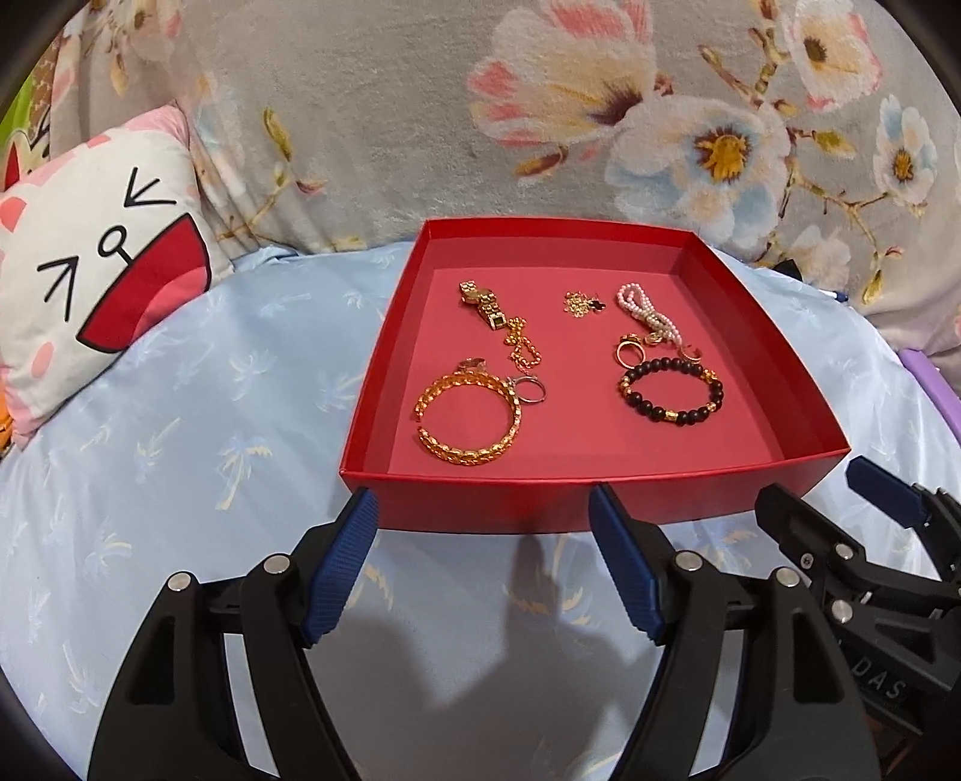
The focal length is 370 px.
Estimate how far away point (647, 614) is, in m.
0.062
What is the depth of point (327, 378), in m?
0.228
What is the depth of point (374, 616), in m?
0.123
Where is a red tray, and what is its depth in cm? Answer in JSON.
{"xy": [775, 429], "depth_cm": 18.0}
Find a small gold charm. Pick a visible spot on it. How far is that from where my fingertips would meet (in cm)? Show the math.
Where the fingertips would meet: at (479, 485), depth ≈ 13.1 cm
Small gold charm: at (578, 304), depth ≈ 27.2 cm
Forward = object depth - fingertip depth = 27.2 - 13.1 = 14.1 cm
Right of the fingertips ≈ 7.5 cm
Down from the fingertips ≈ -10.0 cm
Distance = √(forward² + right² + down²) = √(14.1² + 7.5² + (-10.0)²) = 18.8 cm
